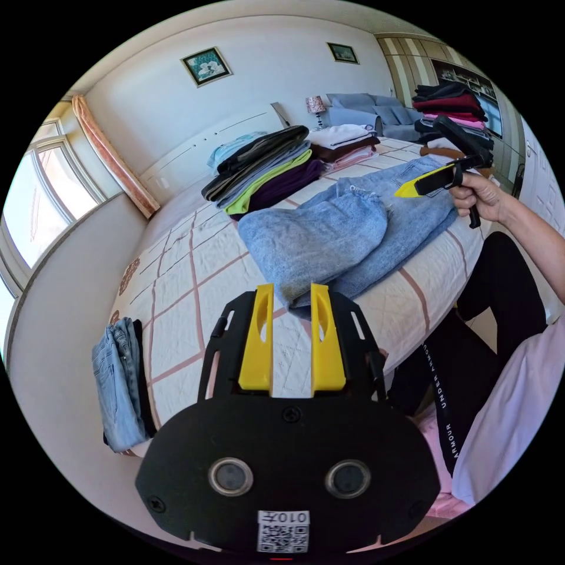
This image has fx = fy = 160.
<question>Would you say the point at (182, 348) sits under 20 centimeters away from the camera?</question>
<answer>no</answer>
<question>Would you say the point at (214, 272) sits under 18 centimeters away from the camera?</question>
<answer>no</answer>
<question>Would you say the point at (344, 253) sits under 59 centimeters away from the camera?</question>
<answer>yes</answer>
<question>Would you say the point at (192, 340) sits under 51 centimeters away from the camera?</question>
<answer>yes</answer>
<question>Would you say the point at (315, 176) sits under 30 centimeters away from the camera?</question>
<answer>no</answer>
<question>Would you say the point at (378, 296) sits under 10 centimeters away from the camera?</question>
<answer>no</answer>
